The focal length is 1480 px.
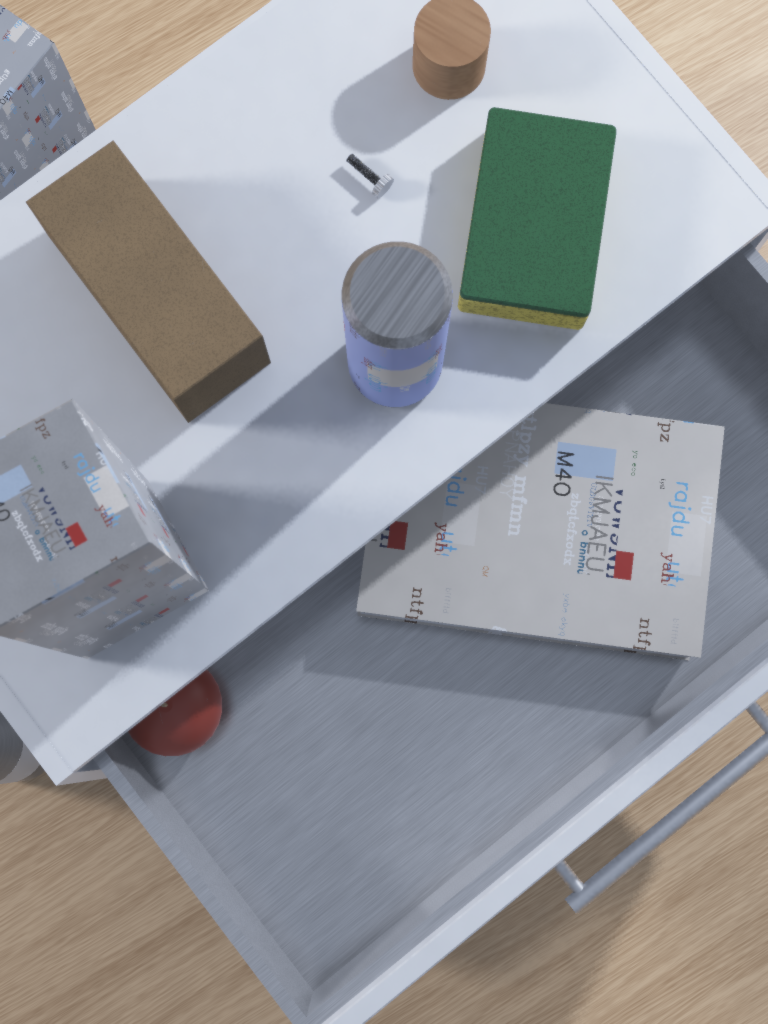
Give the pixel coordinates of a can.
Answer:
(396, 322)

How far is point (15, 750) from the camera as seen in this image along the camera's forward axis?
1.034 metres

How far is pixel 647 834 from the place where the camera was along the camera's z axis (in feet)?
2.805

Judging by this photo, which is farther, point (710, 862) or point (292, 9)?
point (710, 862)

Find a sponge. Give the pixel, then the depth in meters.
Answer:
[537,218], 0.813 meters

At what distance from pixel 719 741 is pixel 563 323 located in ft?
1.558

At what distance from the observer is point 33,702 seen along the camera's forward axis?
2.640ft

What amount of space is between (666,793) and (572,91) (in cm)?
56.6

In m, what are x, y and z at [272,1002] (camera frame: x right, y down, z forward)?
(-0.086, 0.377, 1.138)

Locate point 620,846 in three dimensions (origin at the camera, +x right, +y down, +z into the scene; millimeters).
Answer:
(184, 261, 1156)

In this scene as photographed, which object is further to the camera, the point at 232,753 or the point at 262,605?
the point at 232,753

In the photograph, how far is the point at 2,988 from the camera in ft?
3.739

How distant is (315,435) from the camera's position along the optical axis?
2.712 feet

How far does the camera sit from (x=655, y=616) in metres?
0.894

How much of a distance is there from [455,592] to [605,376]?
0.581 feet

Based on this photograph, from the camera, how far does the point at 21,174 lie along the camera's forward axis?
1.037 meters

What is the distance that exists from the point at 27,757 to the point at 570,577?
1.425 ft

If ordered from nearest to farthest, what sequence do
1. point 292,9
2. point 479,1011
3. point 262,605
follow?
1. point 262,605
2. point 292,9
3. point 479,1011

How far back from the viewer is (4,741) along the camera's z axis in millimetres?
1020
